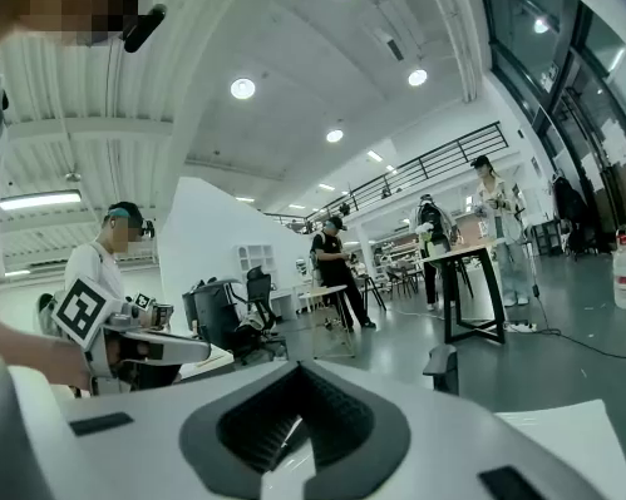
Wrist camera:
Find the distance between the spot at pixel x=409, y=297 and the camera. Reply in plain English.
The distance between the camera and the spot at pixel x=409, y=297 comes out to 3.44 m.
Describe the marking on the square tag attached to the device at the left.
a black-and-white fiducial marker pattern
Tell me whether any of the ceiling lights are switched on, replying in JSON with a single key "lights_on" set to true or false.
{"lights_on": true}
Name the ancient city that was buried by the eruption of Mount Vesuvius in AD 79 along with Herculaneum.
Pompeii was buried along with Herculaneum by the eruption of Mount Vesuvius in AD 79.
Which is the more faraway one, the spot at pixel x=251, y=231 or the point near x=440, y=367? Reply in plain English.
Between the spot at pixel x=251, y=231 and the point near x=440, y=367, the more distant from the lens is the spot at pixel x=251, y=231.
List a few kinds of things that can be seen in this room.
people, tables, office chairs, ceiling lights, railing
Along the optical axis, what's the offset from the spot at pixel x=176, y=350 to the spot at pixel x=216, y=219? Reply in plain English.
Relative to the spot at pixel x=176, y=350, the spot at pixel x=216, y=219 is further back by 3.46 m.
